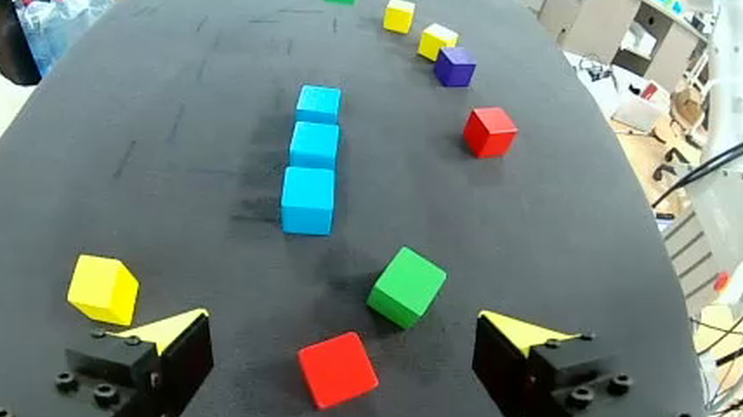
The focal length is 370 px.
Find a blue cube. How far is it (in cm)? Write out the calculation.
Position in the image: (308, 188)
Edge pixels: (308, 169), (308, 233)
Size in the image = 233 − 169 = 64 px
Actual size ≈ 4.0 cm
Distance from the camera = focal length × actual size ÷ size in the image = 370 × 4.0 ÷ 64 = 23.1 cm
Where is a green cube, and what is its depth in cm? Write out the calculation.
Position in the image: (412, 280)
Edge pixels: (387, 317), (426, 259)
Size in the image = √((426 − 387)² + (317 − 259)²) = 70 px
Actual size ≈ 3.8 cm
Distance from the camera = focal length × actual size ÷ size in the image = 370 × 3.8 ÷ 70 = 20.1 cm
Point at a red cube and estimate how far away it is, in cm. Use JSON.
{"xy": [337, 370], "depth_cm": 15.3}
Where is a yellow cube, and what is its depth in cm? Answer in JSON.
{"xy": [103, 292], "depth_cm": 16.0}
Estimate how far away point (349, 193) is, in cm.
25.5
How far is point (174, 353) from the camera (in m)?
0.076
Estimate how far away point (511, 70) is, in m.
0.393
